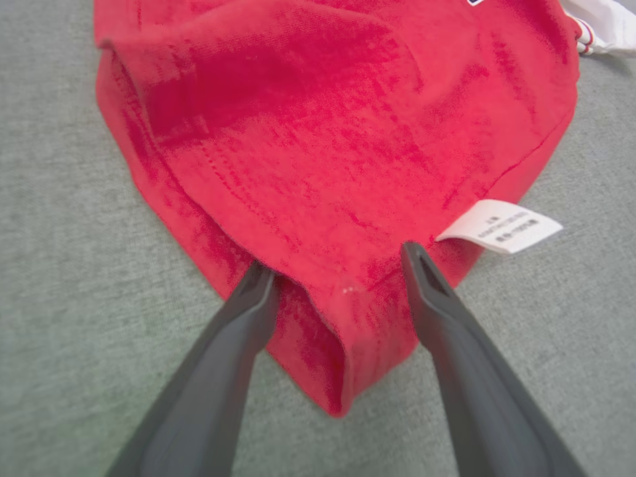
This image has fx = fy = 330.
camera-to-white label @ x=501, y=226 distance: 9.4 centimeters
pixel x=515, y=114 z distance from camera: 14.8 centimeters
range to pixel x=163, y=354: 9.2 centimeters
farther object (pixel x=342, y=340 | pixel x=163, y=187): pixel x=163, y=187
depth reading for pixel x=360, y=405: 9.2 centimeters
